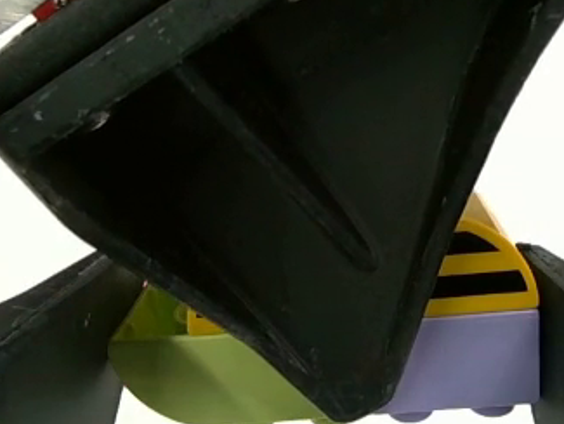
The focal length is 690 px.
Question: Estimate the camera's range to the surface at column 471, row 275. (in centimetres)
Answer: 12.4 centimeters

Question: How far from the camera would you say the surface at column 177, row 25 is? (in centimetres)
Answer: 6.7 centimeters

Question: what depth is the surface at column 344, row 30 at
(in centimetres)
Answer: 8.2 centimeters

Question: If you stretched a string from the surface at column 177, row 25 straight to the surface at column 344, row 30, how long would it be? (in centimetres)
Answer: 2.4 centimeters

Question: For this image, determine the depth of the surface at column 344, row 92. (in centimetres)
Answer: 8.7 centimeters

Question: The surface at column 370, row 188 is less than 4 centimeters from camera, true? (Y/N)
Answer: N

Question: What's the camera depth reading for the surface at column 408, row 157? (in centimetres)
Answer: 9.3 centimeters

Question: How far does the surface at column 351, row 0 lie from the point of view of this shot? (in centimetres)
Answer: 8.0 centimeters

